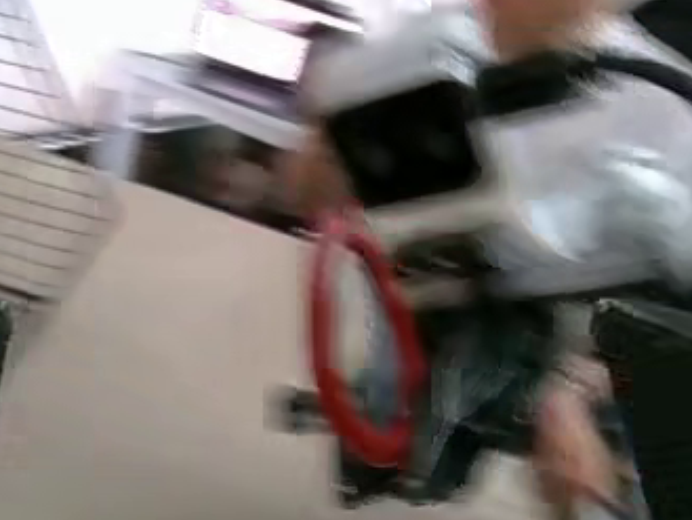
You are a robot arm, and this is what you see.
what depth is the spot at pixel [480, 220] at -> That's 23.1 centimeters.
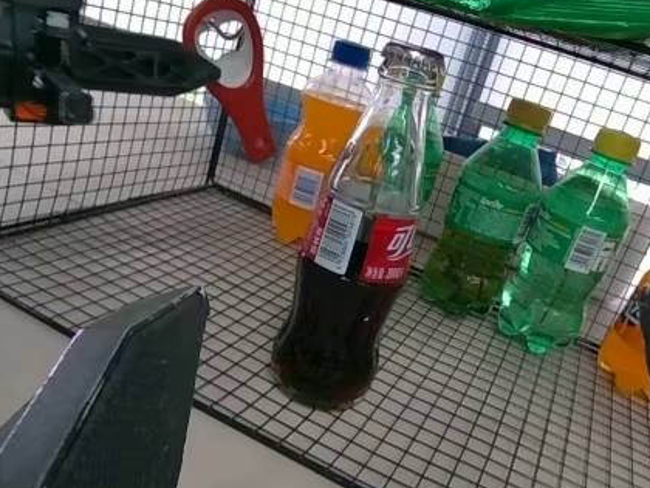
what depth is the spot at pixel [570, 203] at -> That's 40.4 centimeters.
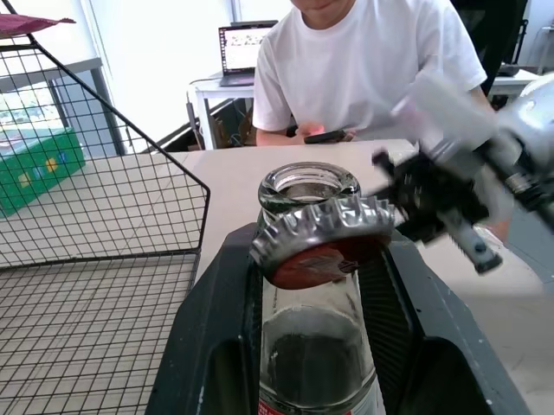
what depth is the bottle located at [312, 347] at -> That's 9.5 centimeters.
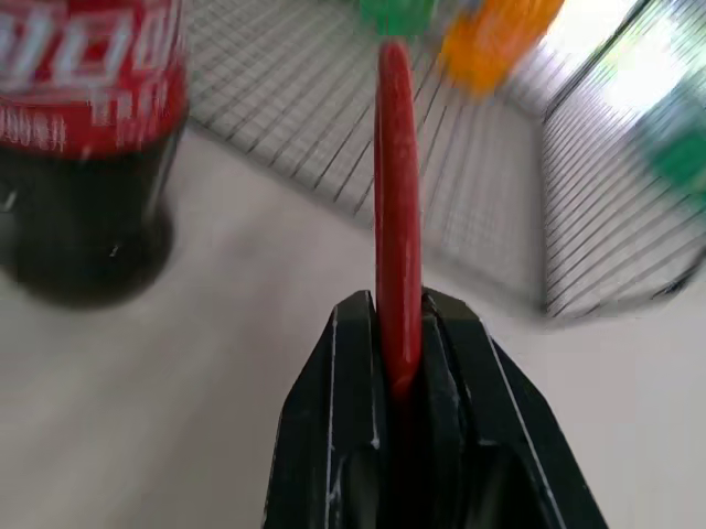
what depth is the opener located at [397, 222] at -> That's 6.5 centimeters.
